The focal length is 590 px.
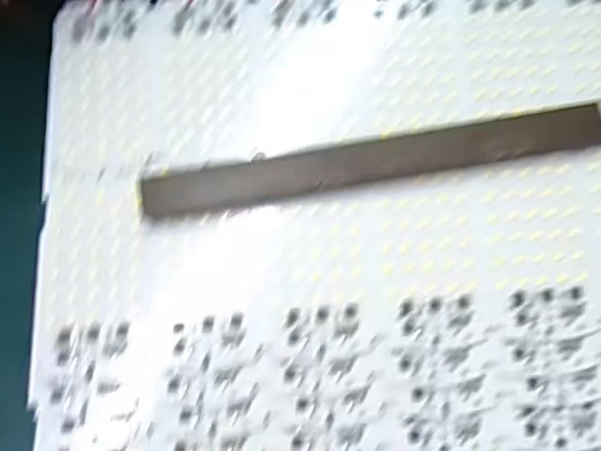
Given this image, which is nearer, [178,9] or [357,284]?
[357,284]

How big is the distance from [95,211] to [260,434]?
12.7cm

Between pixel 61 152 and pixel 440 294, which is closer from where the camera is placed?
pixel 440 294

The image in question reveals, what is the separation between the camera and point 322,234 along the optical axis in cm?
27.2

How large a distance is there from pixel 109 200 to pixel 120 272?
3.5 cm

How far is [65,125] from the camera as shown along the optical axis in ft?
0.985

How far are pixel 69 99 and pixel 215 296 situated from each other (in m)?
0.124

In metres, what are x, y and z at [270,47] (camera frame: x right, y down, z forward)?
(-0.015, -0.089, 0.293)

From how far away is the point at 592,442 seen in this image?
255 millimetres

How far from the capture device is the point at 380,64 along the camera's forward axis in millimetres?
284

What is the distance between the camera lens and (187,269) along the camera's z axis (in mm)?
279

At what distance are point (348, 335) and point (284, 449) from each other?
0.055 metres

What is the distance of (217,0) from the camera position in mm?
299

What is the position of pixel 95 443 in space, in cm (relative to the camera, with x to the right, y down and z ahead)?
(-8.7, 9.2, 27.8)

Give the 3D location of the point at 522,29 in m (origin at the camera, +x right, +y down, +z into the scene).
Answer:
(0.111, -0.098, 0.280)

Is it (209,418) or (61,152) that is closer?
(209,418)

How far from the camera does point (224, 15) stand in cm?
29.7

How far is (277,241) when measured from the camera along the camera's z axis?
275mm

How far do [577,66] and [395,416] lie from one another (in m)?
0.187

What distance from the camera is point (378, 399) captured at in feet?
0.871

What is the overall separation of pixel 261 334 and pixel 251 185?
6.8 cm
